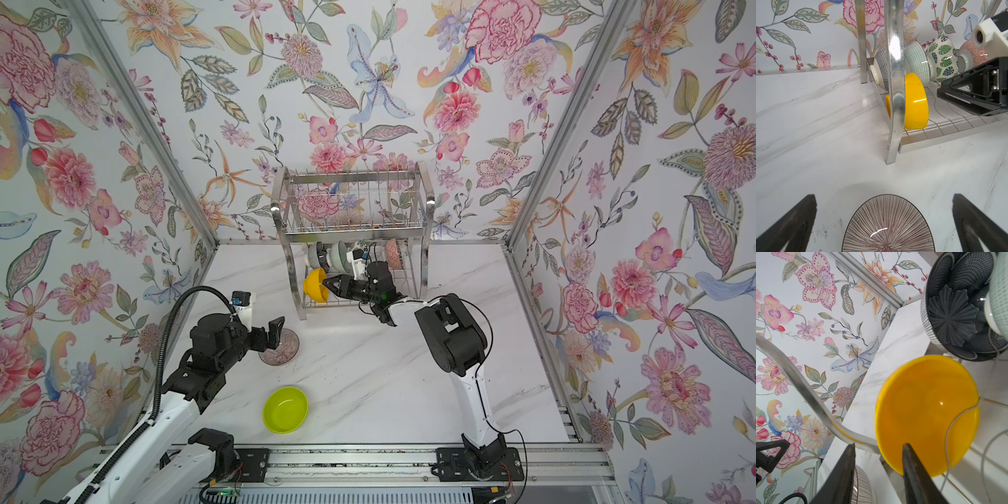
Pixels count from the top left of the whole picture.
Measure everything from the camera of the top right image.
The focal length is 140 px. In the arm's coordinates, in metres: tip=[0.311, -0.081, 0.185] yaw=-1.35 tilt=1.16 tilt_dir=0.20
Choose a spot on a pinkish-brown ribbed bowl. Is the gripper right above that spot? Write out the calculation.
Pinkish-brown ribbed bowl: at (888, 227)
Where the gripper would land: (878, 229)
Gap right in the image: about 0.015 m
Gap up in the image: about 0.002 m
Image right, in the arm's axes = (cos(yaw), sin(yaw)) = (cos(-1.35), sin(-1.35)) = (0.219, -0.976)
Image up, in the arm's axes = (-sin(yaw), cos(yaw)) = (0.976, 0.219)
Move = gap right * image right + gap up * image up = 0.015 * (0.219, -0.976) + 0.002 * (0.976, 0.219) = (0.005, -0.014) m
New position = tip + move = (0.311, -0.081) + (0.005, -0.014) = (0.316, -0.095) m
Length of the move = sqrt(0.005^2 + (-0.014)^2) = 0.015 m
Lined up (within 0.02 m)? 0.015 < 0.02, so yes
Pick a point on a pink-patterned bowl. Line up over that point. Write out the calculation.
Pink-patterned bowl: at (973, 54)
Where the gripper would land: (878, 229)
Gap right in the image: about 0.249 m
Gap up in the image: about 0.352 m
Image right, in the arm's axes = (cos(yaw), sin(yaw)) = (cos(-1.35), sin(-1.35)) = (0.219, -0.976)
Image up, in the arm's axes = (-sin(yaw), cos(yaw)) = (0.976, 0.219)
Move = gap right * image right + gap up * image up = 0.249 * (0.219, -0.976) + 0.352 * (0.976, 0.219) = (0.398, -0.166) m
New position = tip + move = (0.311, -0.081) + (0.398, -0.166) = (0.709, -0.247) m
Length of the move = sqrt(0.398^2 + (-0.166)^2) = 0.431 m
Lined up before the move (within 0.02 m)? 0.431 >= 0.02, so no
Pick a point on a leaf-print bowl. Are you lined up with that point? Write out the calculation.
Leaf-print bowl: at (942, 59)
Where the gripper would land: (878, 229)
Gap right in the image: about 0.151 m
Gap up in the image: about 0.311 m
Image right, in the arm's axes = (cos(yaw), sin(yaw)) = (cos(-1.35), sin(-1.35)) = (0.219, -0.976)
Image up, in the arm's axes = (-sin(yaw), cos(yaw)) = (0.976, 0.219)
Move = gap right * image right + gap up * image up = 0.151 * (0.219, -0.976) + 0.311 * (0.976, 0.219) = (0.337, -0.079) m
New position = tip + move = (0.311, -0.081) + (0.337, -0.079) = (0.648, -0.160) m
Length of the move = sqrt(0.337^2 + (-0.079)^2) = 0.346 m
Lined up (within 0.02 m)? 0.346 >= 0.02, so no
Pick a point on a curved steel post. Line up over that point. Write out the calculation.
Curved steel post: at (895, 87)
Where the gripper would land: (878, 229)
Gap right in the image: about 0.017 m
Gap up in the image: about 0.125 m
Image right, in the arm's axes = (cos(yaw), sin(yaw)) = (cos(-1.35), sin(-1.35)) = (0.219, -0.976)
Image up, in the arm's axes = (-sin(yaw), cos(yaw)) = (0.976, 0.219)
Move = gap right * image right + gap up * image up = 0.017 * (0.219, -0.976) + 0.125 * (0.976, 0.219) = (0.126, 0.011) m
New position = tip + move = (0.311, -0.081) + (0.126, 0.011) = (0.437, -0.070) m
Length of the move = sqrt(0.126^2 + 0.011^2) = 0.126 m
Lined up before the move (within 0.02 m)? 0.126 >= 0.02, so no
